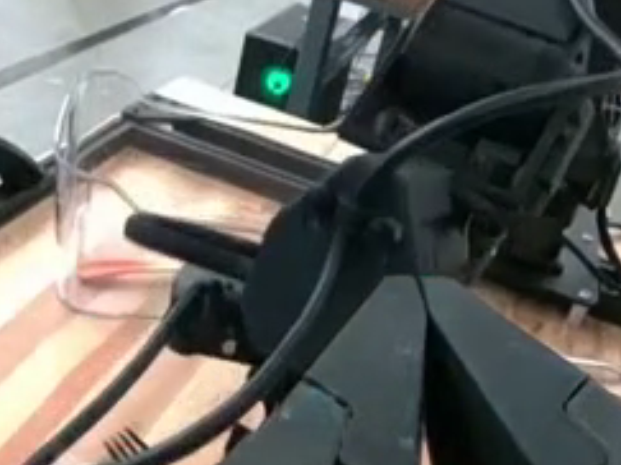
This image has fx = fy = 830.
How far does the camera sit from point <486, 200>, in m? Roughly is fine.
0.31

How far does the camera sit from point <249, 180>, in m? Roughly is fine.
0.73

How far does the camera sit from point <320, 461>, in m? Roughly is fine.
0.06

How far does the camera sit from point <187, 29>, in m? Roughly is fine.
3.74

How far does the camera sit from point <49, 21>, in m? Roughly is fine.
3.47

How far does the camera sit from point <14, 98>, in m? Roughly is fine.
2.81

